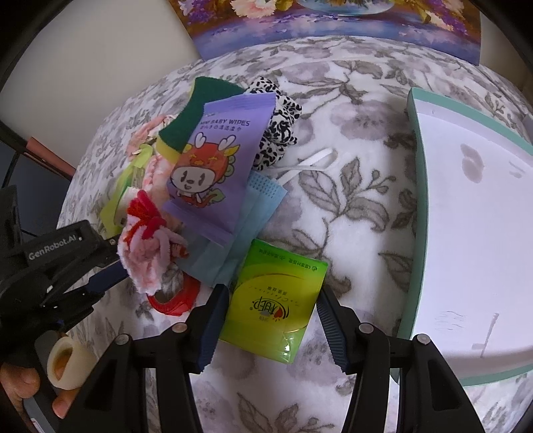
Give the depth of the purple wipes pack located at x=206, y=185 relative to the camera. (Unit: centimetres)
The depth is 10.8 centimetres.
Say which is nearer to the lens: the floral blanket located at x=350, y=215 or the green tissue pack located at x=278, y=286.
The green tissue pack, by the look of it.
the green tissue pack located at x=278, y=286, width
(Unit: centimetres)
Best guess: 4.5 centimetres.
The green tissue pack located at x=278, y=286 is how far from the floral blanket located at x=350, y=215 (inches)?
My estimate is 2.9 inches.
